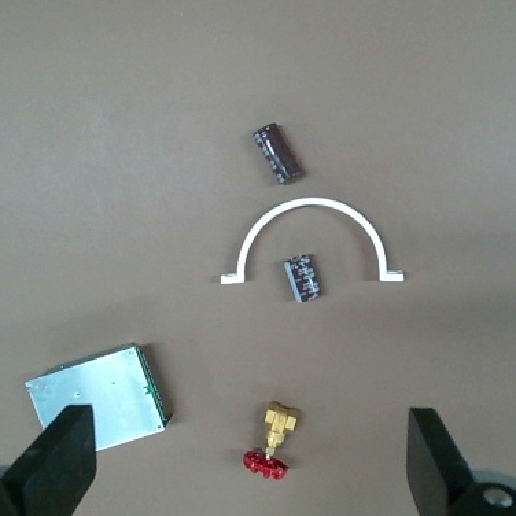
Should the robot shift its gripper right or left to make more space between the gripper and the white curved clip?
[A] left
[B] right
A

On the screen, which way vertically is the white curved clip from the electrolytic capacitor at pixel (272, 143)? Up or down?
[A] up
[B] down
B

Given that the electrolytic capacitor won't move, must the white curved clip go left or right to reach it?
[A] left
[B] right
A

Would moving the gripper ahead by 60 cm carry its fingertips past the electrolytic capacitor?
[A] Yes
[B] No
A

